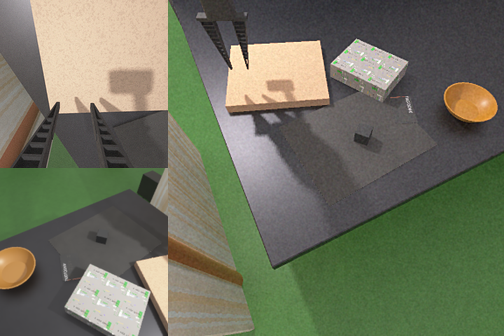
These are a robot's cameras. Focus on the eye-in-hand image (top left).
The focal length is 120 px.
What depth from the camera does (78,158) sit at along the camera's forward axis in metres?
0.292

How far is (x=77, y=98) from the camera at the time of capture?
0.187 meters

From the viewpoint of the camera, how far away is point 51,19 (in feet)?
0.449

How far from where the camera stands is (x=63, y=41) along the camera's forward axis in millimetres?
148

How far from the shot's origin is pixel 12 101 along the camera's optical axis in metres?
0.465

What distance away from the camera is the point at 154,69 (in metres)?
0.173

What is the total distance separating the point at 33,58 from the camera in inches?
6.98

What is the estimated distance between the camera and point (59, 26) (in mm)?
140

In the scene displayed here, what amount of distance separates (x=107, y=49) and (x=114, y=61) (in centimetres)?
2.1

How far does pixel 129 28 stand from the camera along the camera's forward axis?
147 millimetres

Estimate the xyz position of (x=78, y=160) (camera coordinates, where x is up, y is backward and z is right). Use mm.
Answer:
(-192, -296, -13)

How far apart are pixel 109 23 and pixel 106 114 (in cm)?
16.2

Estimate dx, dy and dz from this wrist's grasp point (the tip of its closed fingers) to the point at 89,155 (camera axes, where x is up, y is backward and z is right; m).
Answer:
(-0.150, -0.161, 0.023)

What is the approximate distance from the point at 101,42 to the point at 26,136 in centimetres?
47.7

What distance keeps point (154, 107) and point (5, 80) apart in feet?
1.705

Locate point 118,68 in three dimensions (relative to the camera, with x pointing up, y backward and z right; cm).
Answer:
(2.2, -16.9, 4.7)

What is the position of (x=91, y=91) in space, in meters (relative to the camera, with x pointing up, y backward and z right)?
(-0.011, -0.183, 0.011)

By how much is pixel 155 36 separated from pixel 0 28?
0.207 m

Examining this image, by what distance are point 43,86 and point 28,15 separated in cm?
10.7
